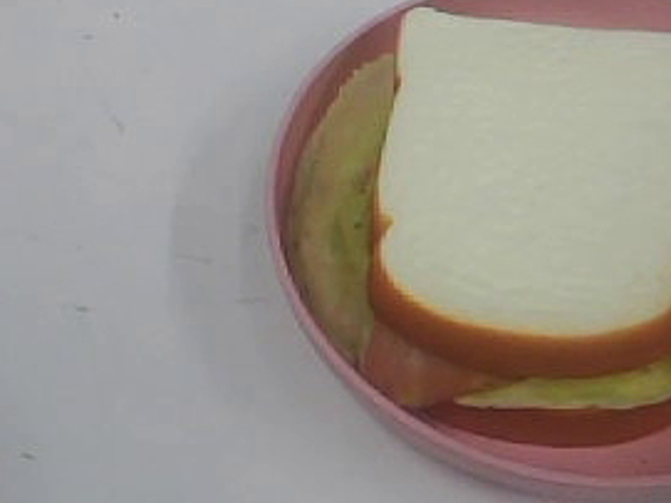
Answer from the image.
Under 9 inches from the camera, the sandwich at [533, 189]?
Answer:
Nope
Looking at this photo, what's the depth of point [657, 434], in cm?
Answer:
37.8
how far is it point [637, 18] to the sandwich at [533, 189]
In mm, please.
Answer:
117
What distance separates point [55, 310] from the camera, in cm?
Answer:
42.1
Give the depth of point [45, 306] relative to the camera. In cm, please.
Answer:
42.1
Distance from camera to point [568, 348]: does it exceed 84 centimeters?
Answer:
Nope
